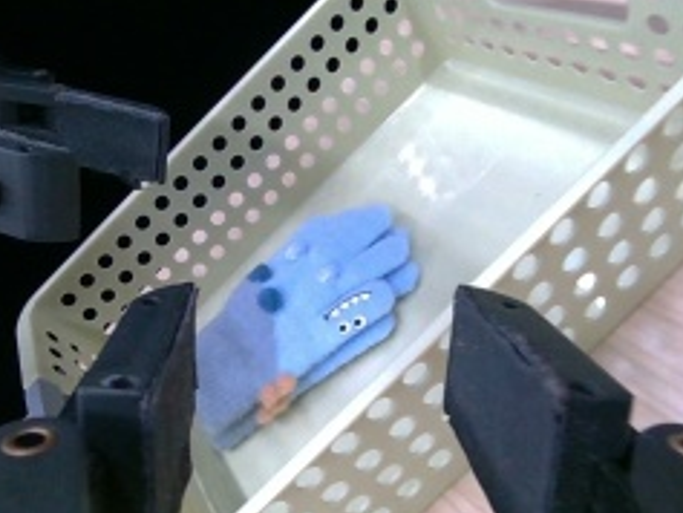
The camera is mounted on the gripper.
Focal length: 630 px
Q: which is deeper the glove at 315,309 or point 15,70
A: the glove at 315,309
Q: Depth estimate for point 350,15, please. Use cm.
A: 35.0 cm
Q: Calculate the distance from point 350,15 to point 73,425. Use cm.
A: 32.2 cm
Q: For this image, determine the depth of point 298,286. Use cm.
A: 31.1 cm
